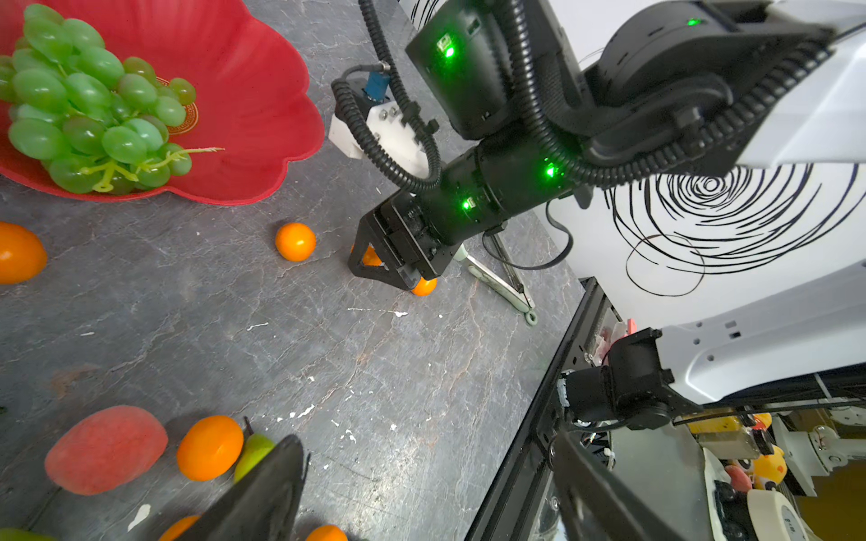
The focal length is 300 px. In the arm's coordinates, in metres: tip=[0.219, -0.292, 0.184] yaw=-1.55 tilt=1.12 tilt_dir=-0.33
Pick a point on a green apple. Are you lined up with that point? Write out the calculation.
Green apple: at (257, 447)
Where the gripper would land, going straight down: (285, 462)
Offset right in the image ≈ -0.024 m
Offset up in the image ≈ 0.006 m
Image right, in the arm's axes = (cos(yaw), sin(yaw)) = (cos(-1.55), sin(-1.55)) = (0.021, -1.000)
Image up, in the arm's axes = (-sin(yaw), cos(yaw)) = (1.000, 0.021)
Move = offset right × image right + offset up × image up = -0.024 × (0.021, -1.000) + 0.006 × (1.000, 0.021) = (0.005, 0.024) m
Target = tip + move = (0.219, -0.292) + (0.005, 0.024) = (0.224, -0.268) m
Distance to move = √(0.005² + 0.024²) = 0.025 m
Lined up (within 0.02 m)? 0.025 ≥ 0.02, so no
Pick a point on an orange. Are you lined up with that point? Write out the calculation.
Orange: at (209, 451)
Where the gripper would land, going straight down: (285, 462)
Offset right in the image ≈ -0.050 m
Offset up in the image ≈ 0.004 m
Image right, in the arm's axes = (cos(yaw), sin(yaw)) = (cos(-1.55), sin(-1.55)) = (0.021, -1.000)
Image up, in the arm's axes = (-sin(yaw), cos(yaw)) = (1.000, 0.021)
Move = offset right × image right + offset up × image up = -0.050 × (0.021, -1.000) + 0.004 × (1.000, 0.021) = (0.003, 0.050) m
Target = tip + move = (0.219, -0.292) + (0.003, 0.050) = (0.222, -0.242) m
Distance to move = √(0.003² + 0.050²) = 0.050 m
Lined up (within 0.02 m)? 0.050 ≥ 0.02, so no
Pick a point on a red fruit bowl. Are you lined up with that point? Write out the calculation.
Red fruit bowl: at (203, 42)
Where the gripper would land, going straight down: (285, 462)
Offset right in the image ≈ -0.155 m
Offset up in the image ≈ 0.329 m
Image right, in the arm's axes = (cos(yaw), sin(yaw)) = (cos(-1.55), sin(-1.55)) = (0.021, -1.000)
Image up, in the arm's axes = (-sin(yaw), cos(yaw)) = (1.000, 0.021)
Move = offset right × image right + offset up × image up = -0.155 × (0.021, -1.000) + 0.329 × (1.000, 0.021) = (0.326, 0.162) m
Target = tip + move = (0.219, -0.292) + (0.326, 0.162) = (0.545, -0.130) m
Distance to move = √(0.326² + 0.162²) = 0.364 m
Lined up (within 0.02 m)? 0.364 ≥ 0.02, so no
